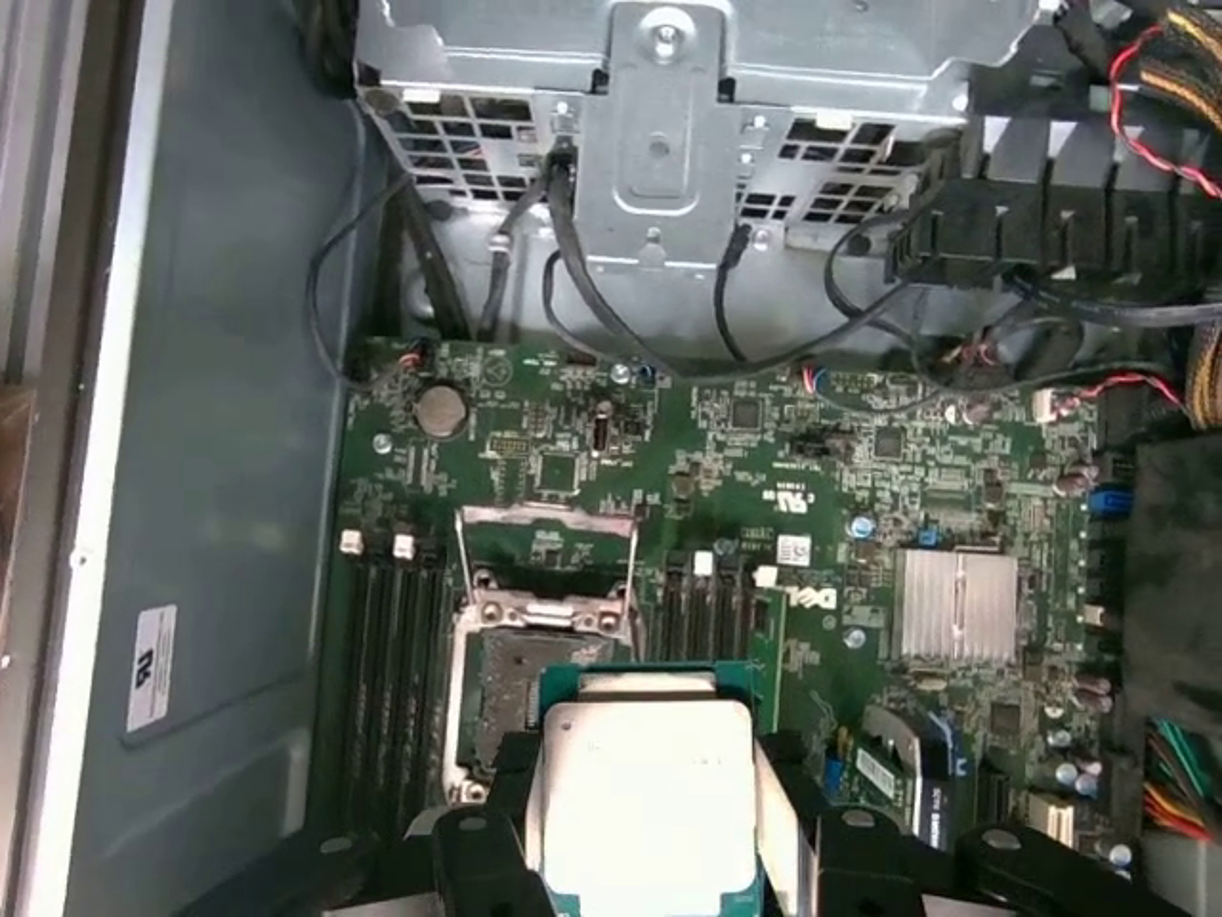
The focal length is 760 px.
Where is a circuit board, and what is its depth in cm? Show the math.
Pixel: (799, 520)
Opposite edges: (351, 539), (1081, 621)
Apparent size = √((1081 − 351)² + (621 − 539)²) = 735 px
Real size ≈ 28.9 cm
Distance from the camera = focal length × real size / apparent size = 760 × 28.9 / 735 = 29.9 cm
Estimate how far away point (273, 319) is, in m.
0.247
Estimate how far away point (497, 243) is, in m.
0.326
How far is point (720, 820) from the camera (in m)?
0.154
